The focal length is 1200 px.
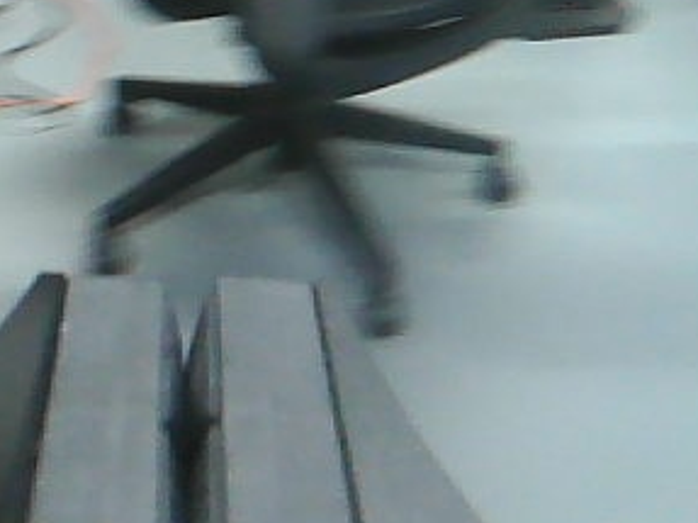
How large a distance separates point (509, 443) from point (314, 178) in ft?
1.38

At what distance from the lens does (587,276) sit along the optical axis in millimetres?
1692

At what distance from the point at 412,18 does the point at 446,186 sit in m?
0.48

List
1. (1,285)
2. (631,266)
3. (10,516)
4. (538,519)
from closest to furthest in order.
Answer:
(10,516), (538,519), (1,285), (631,266)

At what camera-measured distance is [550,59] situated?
2.25 meters

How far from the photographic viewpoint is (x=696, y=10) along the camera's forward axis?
8.184 ft

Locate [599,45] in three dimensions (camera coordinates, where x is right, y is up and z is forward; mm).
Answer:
(459, 403, 2320)

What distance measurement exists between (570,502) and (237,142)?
1.973 ft

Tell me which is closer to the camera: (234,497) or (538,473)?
(234,497)

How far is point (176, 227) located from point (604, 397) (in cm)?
57.7

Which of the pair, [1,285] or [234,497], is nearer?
[234,497]

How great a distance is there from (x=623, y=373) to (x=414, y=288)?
0.26 meters

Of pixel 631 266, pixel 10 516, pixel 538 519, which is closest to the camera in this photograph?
pixel 10 516

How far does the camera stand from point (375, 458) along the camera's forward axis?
0.319ft

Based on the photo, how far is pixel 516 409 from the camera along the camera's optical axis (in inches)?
57.25

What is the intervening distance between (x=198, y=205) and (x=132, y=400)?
5.332ft

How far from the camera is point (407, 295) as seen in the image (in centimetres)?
160.6

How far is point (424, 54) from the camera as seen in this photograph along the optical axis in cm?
146.9

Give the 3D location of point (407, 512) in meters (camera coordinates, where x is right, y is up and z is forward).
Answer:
(0.004, -0.017, 0.091)

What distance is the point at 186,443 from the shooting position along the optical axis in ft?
0.34

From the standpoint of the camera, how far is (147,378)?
10.1 centimetres

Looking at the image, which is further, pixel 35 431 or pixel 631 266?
pixel 631 266

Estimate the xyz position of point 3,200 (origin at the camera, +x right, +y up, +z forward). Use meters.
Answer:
(-0.474, 0.081, 1.657)
